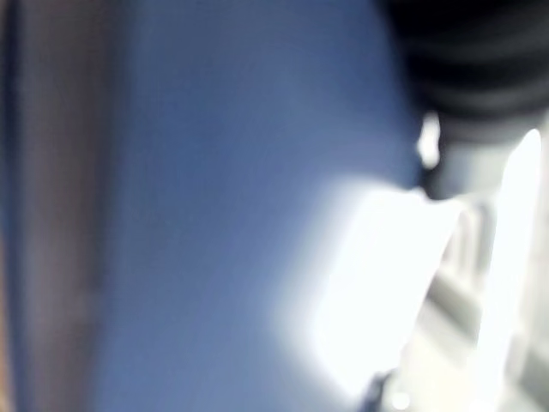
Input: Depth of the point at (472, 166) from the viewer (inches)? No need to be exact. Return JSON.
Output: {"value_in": 3}
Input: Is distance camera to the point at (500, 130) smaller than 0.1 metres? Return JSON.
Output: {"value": true}
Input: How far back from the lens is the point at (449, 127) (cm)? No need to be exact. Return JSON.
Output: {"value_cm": 7}
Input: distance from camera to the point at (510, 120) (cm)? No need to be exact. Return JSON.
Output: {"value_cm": 6}
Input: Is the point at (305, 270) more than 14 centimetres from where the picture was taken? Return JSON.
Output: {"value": false}
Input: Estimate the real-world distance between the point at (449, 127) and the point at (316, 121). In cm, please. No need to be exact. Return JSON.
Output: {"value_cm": 4}
